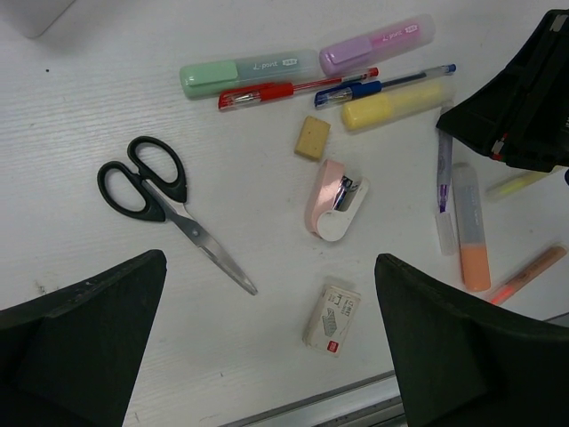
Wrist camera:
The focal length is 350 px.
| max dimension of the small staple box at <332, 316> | 5.4 cm |
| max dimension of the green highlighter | 11.8 cm |
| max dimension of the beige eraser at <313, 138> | 3.5 cm |
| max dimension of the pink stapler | 5.5 cm |
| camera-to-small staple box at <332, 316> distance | 29.1 cm |
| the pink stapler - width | 3.9 cm |
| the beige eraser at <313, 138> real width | 2.3 cm |
